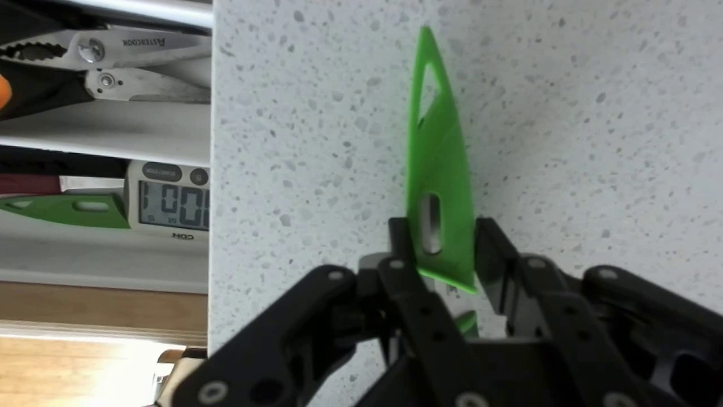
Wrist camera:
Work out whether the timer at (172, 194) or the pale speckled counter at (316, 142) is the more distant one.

The timer.

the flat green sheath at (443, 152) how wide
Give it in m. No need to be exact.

0.02m.

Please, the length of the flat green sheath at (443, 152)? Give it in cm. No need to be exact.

9cm.

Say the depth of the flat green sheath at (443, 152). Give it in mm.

149mm.

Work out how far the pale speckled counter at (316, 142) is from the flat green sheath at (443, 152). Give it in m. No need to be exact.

0.05m.

